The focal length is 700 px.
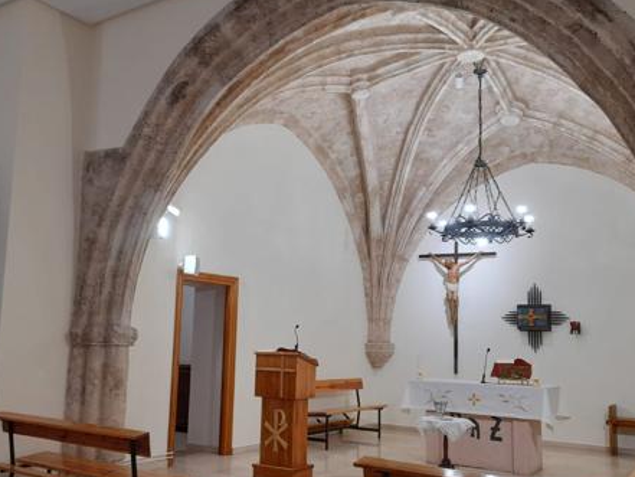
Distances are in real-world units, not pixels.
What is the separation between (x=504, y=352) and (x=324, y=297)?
8.51ft

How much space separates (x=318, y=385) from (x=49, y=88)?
4.74 metres

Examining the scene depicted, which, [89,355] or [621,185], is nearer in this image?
[89,355]

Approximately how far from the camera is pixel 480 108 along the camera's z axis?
26.8 feet

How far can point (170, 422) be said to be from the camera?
6484 millimetres

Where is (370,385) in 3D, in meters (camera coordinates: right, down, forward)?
(0.77, 2.13, 10.18)

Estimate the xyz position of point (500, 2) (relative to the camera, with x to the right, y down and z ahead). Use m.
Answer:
(1.03, -1.33, 3.99)

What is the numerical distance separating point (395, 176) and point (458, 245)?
1454 millimetres

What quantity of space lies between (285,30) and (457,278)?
5.90 metres

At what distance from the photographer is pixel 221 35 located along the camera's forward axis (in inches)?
197

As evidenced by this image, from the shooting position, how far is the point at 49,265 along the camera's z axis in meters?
5.14

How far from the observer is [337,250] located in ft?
31.3

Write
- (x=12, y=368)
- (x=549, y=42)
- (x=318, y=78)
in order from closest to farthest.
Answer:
(x=549, y=42) → (x=12, y=368) → (x=318, y=78)

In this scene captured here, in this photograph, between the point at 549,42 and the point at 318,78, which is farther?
the point at 318,78

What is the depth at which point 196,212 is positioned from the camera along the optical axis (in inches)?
273

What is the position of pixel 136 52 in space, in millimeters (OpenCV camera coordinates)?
(-1430, -1464, 5456)

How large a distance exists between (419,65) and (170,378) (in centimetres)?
417

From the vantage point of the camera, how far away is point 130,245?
5.24 meters

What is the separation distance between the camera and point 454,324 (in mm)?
9922

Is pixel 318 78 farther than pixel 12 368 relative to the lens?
Yes

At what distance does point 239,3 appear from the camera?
490 cm

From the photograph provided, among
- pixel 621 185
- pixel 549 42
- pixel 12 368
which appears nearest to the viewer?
pixel 549 42

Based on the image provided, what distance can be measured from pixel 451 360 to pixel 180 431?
386 centimetres
